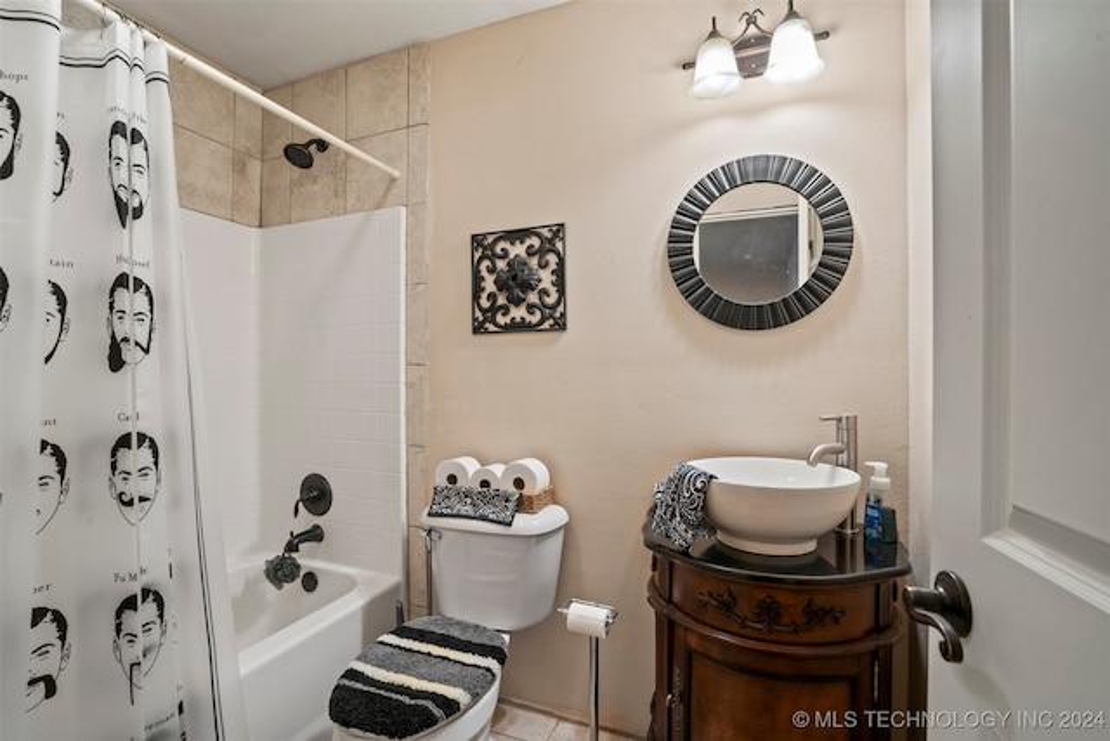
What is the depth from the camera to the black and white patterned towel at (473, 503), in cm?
156.8
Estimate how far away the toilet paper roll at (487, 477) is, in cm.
162.9
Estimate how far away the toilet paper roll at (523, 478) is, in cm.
160.1
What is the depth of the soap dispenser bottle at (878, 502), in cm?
122.0
